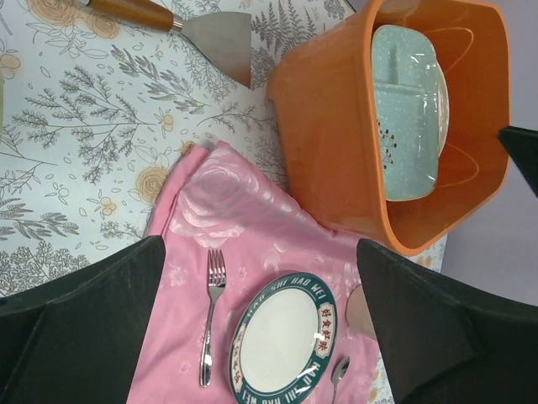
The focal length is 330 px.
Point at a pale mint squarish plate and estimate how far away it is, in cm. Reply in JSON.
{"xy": [404, 59], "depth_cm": 42.9}
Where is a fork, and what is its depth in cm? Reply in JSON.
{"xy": [215, 258], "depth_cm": 39.4}
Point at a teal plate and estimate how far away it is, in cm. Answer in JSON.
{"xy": [284, 337], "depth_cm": 47.0}
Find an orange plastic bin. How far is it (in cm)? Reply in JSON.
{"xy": [320, 88], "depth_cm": 34.2}
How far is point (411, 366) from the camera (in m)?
0.094
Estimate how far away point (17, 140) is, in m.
0.274
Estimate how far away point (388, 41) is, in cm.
40.4
